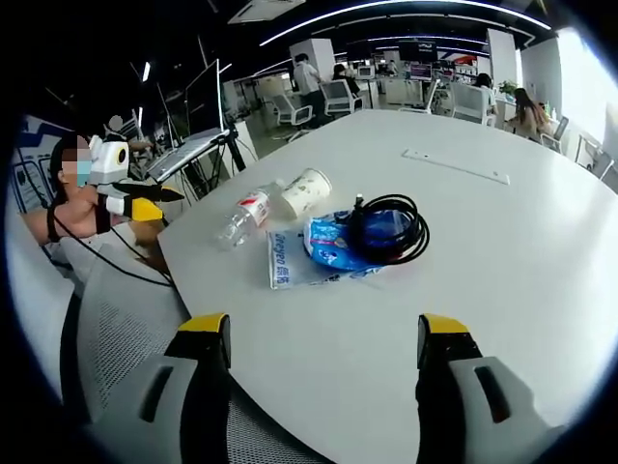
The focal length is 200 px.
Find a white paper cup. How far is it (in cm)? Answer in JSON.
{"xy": [312, 188], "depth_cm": 34.0}
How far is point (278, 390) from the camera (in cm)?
15.6
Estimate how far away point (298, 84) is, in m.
2.995
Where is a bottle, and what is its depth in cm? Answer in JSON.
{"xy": [252, 210], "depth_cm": 33.7}
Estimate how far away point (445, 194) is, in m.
0.329
